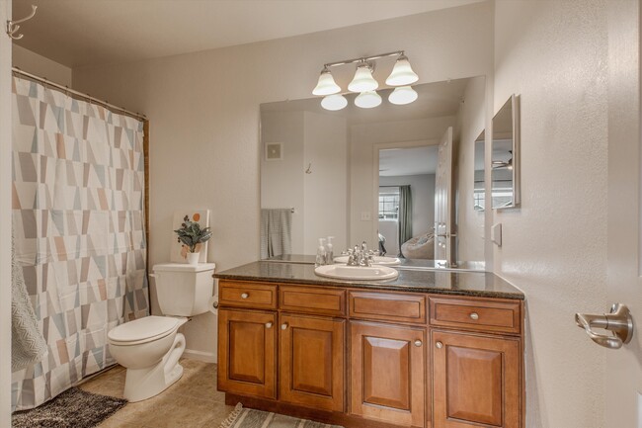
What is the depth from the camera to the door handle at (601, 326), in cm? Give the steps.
Edge pixels: (575, 321), (633, 322)
True size across the line of sight ≈ 9.9 cm
Size in the image = √((633 - 575)² + (322 - 321)²) = 58 px
Focal length ≈ 330 px
Depth = focal length × true size / size in the image = 330 × 9.9 / 58 = 56.3 cm
